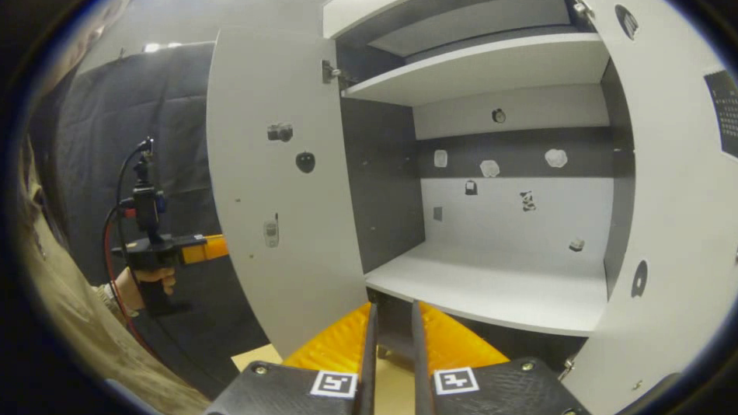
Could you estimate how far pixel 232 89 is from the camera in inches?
10.01

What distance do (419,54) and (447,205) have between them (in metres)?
0.40

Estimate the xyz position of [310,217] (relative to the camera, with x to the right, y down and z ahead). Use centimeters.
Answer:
(-8.6, 1.8, 35.8)

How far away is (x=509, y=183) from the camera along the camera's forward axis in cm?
38.8

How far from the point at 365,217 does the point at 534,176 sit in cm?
31.1

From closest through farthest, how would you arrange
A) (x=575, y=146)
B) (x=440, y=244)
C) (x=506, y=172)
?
(x=575, y=146)
(x=506, y=172)
(x=440, y=244)

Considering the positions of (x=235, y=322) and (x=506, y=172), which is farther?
(x=235, y=322)

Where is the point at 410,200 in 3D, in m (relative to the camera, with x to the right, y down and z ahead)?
(0.089, -0.018, 0.525)

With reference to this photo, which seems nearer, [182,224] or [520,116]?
[520,116]

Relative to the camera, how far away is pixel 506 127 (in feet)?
1.20

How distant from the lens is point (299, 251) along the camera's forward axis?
346 mm

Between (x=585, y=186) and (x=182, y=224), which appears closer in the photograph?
(x=585, y=186)

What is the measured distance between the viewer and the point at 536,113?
0.32 meters

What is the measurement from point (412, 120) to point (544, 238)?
39.1cm

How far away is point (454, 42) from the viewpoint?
39.4 centimetres

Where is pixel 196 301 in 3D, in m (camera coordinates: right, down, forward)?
(-0.571, 0.348, 0.613)

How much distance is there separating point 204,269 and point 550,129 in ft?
3.14

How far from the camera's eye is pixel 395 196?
1.621 feet

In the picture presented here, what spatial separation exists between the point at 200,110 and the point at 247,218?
57.6 cm

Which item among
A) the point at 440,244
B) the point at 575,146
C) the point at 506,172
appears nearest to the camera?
the point at 575,146

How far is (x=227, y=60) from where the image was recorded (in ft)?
0.77

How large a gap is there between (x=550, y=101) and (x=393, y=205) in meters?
0.37

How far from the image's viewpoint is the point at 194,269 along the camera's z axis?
61.9cm
